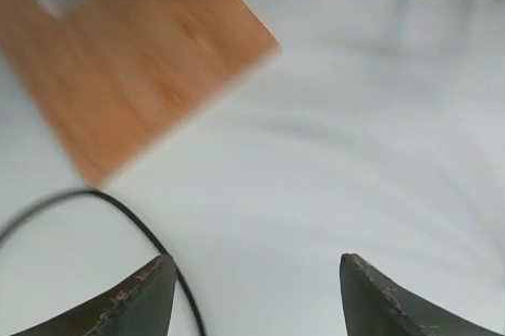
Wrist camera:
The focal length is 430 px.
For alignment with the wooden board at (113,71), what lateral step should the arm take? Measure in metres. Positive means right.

-0.138

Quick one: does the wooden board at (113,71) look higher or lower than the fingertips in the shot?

Higher.

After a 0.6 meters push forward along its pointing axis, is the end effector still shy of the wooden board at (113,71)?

Nope.

